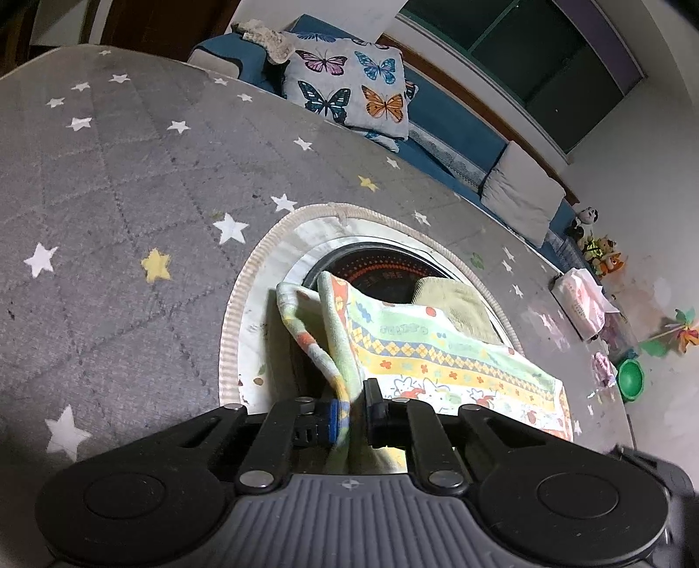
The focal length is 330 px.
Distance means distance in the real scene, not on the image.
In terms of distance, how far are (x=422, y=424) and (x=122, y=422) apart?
4.86 inches

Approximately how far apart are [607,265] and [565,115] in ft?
4.818

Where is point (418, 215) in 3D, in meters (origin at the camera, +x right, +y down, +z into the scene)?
(0.080, -0.108, 0.362)

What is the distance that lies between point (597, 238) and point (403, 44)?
200.7 centimetres

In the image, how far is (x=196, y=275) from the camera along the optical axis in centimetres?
17.0

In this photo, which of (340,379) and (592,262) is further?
(592,262)

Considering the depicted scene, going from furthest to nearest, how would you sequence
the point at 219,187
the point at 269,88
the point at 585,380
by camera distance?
the point at 269,88
the point at 585,380
the point at 219,187

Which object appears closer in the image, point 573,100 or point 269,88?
point 269,88

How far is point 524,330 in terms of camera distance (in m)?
0.361

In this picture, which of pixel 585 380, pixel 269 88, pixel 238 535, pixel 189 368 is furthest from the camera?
pixel 269 88

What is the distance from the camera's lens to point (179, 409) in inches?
5.04

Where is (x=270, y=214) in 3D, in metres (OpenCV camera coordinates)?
(-0.060, -0.070, 0.230)

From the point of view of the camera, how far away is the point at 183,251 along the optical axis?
17.3 cm

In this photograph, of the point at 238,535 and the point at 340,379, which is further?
the point at 340,379

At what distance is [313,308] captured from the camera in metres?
0.182

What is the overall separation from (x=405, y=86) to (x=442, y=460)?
1.634 m

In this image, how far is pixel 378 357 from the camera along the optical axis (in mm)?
181

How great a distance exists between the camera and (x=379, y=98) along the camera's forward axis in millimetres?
1199

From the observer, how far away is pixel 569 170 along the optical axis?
2319 millimetres

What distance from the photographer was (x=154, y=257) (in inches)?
6.29

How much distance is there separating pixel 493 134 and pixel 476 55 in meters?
0.975

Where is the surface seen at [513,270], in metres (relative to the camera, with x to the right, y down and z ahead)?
(0.250, -0.057, 0.449)

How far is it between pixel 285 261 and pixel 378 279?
0.274 ft
